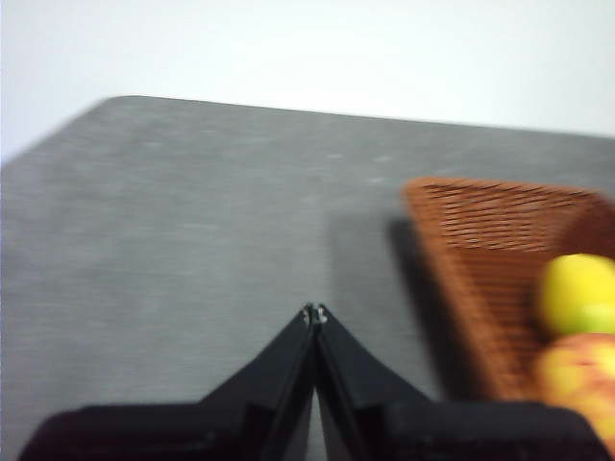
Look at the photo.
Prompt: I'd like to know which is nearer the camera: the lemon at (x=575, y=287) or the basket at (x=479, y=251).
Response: The lemon.

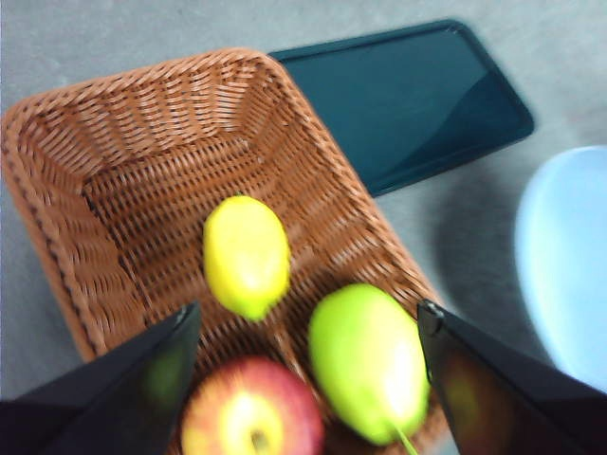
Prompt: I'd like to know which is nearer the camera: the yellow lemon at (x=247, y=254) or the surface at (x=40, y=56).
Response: The yellow lemon at (x=247, y=254).

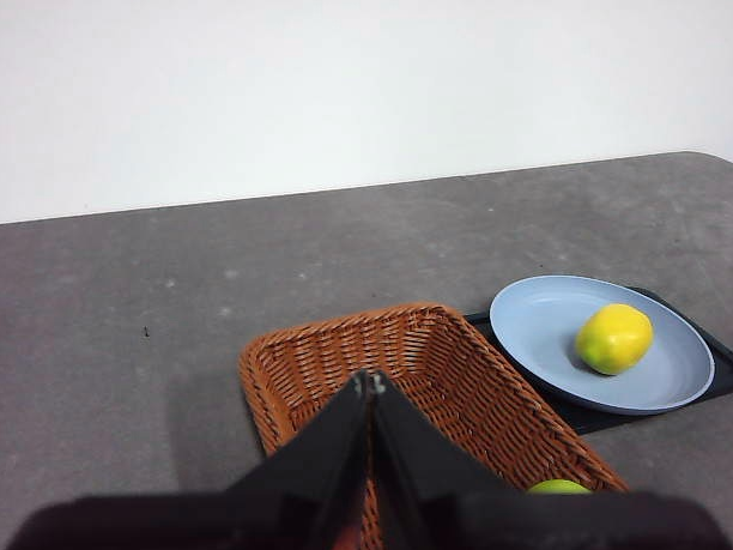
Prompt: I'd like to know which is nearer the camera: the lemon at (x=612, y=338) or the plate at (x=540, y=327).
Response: The lemon.

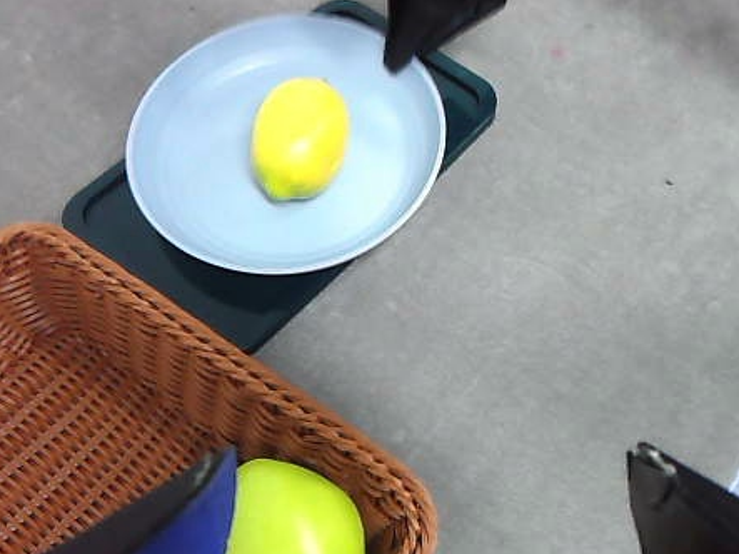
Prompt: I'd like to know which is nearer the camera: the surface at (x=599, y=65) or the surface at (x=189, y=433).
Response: The surface at (x=189, y=433).

